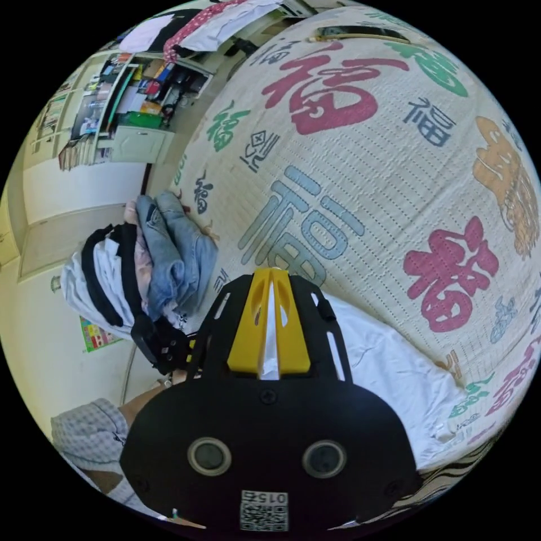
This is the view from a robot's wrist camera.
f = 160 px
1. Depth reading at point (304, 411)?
40 mm
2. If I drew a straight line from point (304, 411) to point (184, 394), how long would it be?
43 mm
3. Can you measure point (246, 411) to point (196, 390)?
19 mm
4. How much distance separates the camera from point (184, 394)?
43 mm
